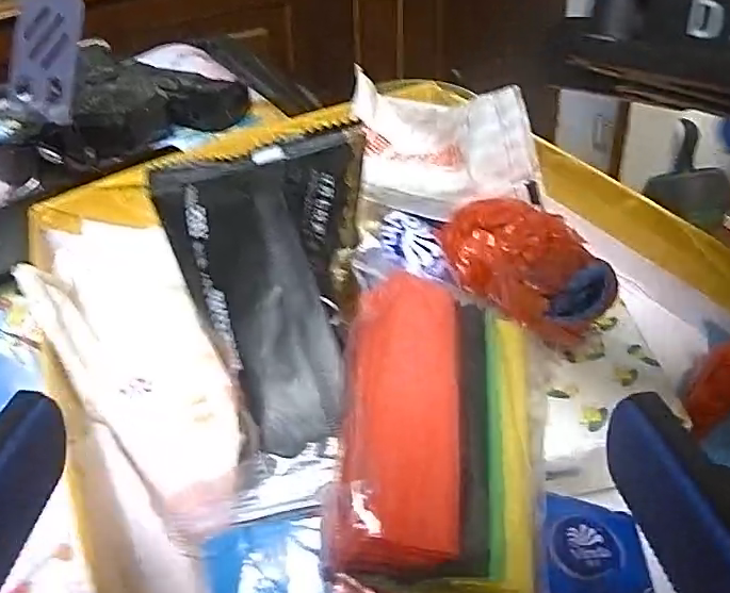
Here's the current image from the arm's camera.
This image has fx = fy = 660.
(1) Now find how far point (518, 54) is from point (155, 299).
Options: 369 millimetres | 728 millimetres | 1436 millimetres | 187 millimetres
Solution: 1436 millimetres
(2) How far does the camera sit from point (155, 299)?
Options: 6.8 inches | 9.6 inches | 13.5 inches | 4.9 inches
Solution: 9.6 inches
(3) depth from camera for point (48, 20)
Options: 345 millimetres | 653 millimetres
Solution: 345 millimetres
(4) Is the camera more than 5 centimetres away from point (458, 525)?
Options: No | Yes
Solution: Yes
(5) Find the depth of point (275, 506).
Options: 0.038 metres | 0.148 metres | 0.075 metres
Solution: 0.148 metres
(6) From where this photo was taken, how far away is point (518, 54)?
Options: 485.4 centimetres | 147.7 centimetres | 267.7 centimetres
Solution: 147.7 centimetres
